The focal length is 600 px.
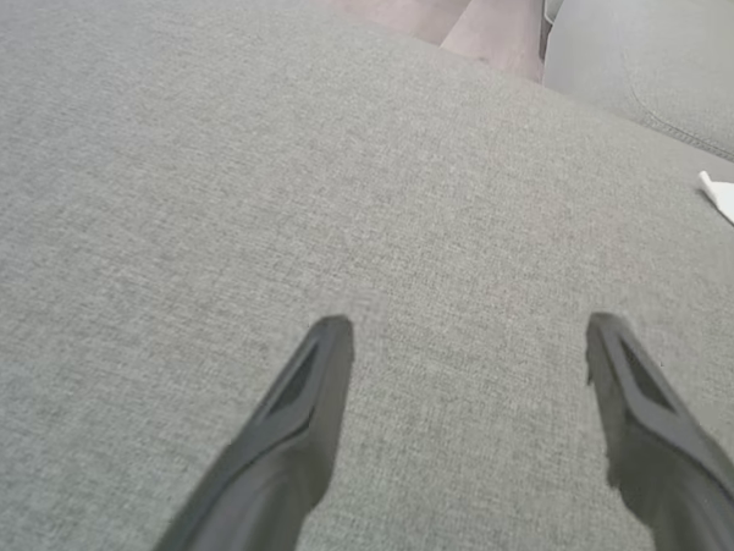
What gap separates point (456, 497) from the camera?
0.511 feet

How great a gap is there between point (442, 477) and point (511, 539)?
0.078ft

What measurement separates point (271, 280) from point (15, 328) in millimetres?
68

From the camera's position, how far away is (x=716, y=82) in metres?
0.630

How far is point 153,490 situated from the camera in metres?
0.147

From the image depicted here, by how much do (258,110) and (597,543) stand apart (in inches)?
8.50

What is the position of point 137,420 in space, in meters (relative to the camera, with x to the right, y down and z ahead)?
(-0.056, 0.036, 0.158)

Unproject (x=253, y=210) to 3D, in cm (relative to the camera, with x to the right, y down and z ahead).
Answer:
(-3.9, -2.2, 21.9)

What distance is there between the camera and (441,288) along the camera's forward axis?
0.209 meters

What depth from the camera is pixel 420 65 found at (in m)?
0.368

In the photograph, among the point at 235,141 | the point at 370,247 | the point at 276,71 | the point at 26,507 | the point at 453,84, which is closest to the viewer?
the point at 26,507

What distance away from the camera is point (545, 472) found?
165 mm

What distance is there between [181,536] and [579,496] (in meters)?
0.125

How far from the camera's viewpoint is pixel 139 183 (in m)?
0.219

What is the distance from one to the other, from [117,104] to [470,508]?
8.07 inches

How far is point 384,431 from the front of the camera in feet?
0.543

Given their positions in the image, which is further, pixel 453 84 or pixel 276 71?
pixel 453 84

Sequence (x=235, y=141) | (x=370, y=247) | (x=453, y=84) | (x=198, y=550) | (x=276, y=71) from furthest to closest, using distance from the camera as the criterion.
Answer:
(x=453, y=84) → (x=276, y=71) → (x=235, y=141) → (x=370, y=247) → (x=198, y=550)

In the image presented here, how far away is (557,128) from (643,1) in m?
0.799

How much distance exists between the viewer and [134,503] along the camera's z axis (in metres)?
0.145

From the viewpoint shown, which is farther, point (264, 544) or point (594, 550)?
point (594, 550)

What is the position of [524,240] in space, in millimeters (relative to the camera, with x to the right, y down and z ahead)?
(65, -15, 240)

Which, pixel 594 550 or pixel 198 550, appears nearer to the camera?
pixel 198 550
